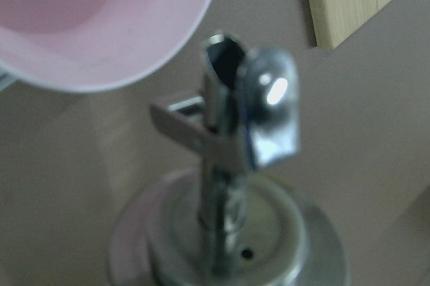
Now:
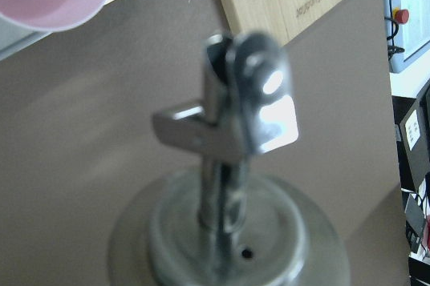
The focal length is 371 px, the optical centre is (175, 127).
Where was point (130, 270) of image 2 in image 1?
moved
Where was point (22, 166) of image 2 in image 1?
[52, 188]
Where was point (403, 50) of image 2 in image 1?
out of view
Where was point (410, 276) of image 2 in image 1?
out of view
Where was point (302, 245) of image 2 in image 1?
moved
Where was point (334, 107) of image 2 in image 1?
[407, 84]
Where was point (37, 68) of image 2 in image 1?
hidden
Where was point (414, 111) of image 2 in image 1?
out of view
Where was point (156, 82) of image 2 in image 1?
hidden
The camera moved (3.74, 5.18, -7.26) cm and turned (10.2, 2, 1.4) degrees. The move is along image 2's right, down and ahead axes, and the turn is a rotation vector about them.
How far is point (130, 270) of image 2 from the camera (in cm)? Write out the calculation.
Same point in image 1: it moved, so can't triangulate
Estimated depth ≈ 12.6 cm
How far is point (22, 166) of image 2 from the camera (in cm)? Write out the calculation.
Same point in image 1: (52, 188)
Lens distortion: small
Corrected for the turn = (52, 188) rotated by (-10.2, -2, -1.4) degrees = (34, 263)
Disparity in y = 263 - 166 = 97 px
Pixels from centre = 263 - 127 = 136 px
Depth = (focal length * move down - pixels from centre * move ahead) / disparity = (371 * 5.18 - 136 * (-7.26)) / 97 = (1921.78 - (-987.36)) / 97 = 2909.14 / 97 = 30.0 cm
